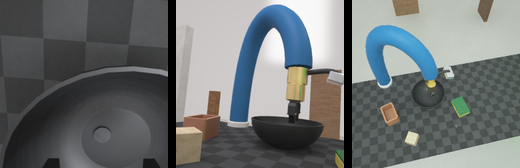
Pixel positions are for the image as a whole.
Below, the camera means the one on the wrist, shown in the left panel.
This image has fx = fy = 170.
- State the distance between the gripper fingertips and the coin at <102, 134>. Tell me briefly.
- About 2.3 inches from the coin at <102, 134>.
